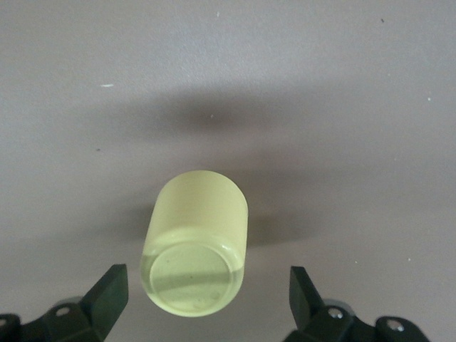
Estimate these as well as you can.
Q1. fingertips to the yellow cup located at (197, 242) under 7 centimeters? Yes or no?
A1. Yes

